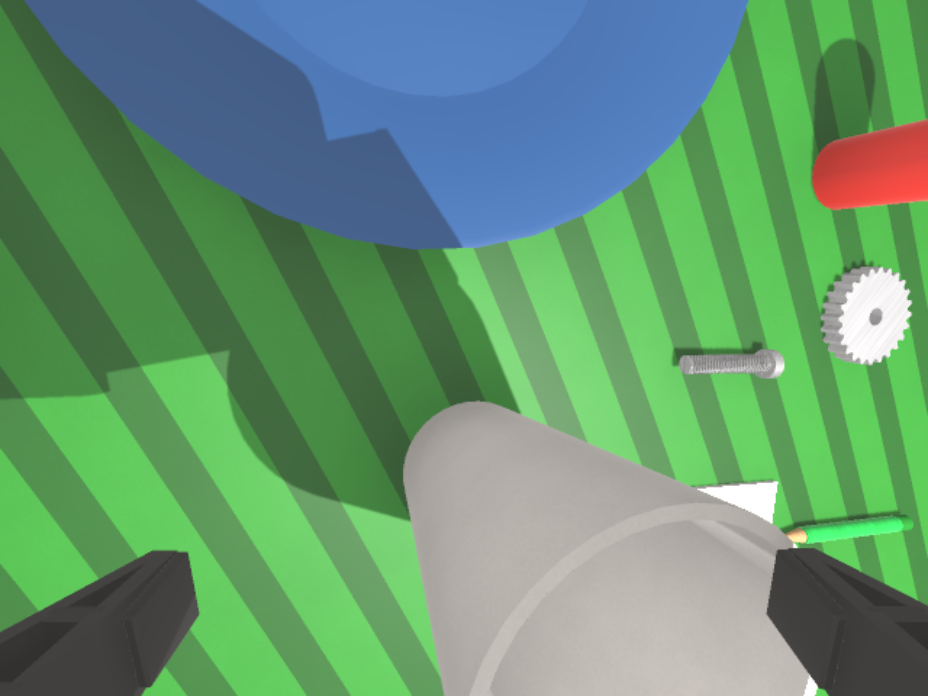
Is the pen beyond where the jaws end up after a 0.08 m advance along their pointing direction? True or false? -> True
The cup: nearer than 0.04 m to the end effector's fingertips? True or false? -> False
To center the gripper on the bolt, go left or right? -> Right
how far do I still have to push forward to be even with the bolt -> 0.126 m
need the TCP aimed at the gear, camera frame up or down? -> Up
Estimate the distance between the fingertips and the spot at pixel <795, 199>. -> 0.216 m
